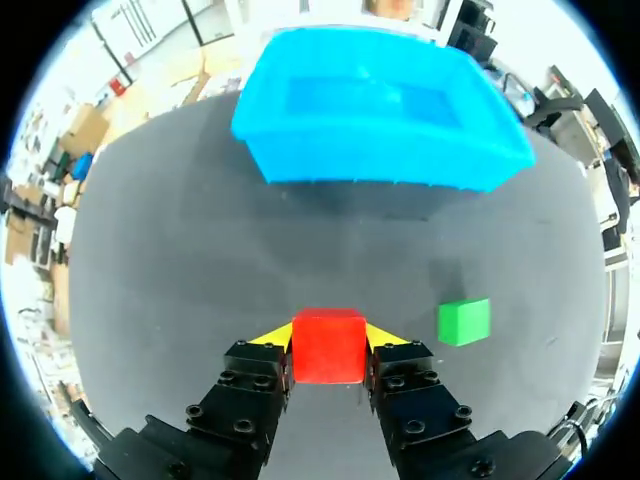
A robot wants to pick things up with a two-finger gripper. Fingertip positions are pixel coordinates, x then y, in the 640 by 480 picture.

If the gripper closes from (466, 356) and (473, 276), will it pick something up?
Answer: Yes

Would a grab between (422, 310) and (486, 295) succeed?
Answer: Yes

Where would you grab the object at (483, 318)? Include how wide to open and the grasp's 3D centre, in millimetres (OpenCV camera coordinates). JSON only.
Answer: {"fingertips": [[445, 354], [461, 283]], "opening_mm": 59, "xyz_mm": [99, 59, 138]}

